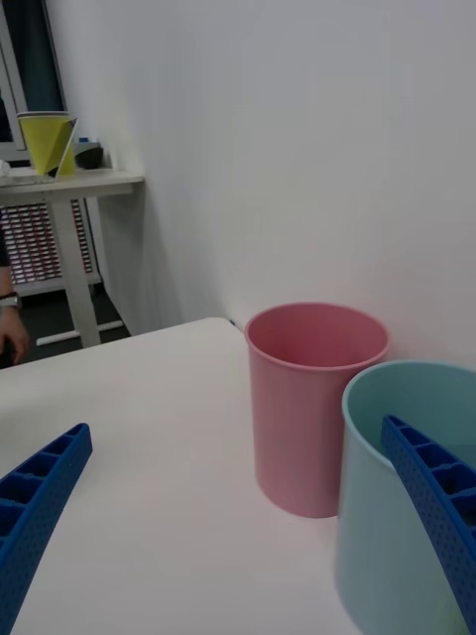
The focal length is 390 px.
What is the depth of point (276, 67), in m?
0.62
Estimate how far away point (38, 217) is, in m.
3.14
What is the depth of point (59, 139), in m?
1.64
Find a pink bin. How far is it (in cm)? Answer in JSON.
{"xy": [299, 371], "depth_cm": 38.3}
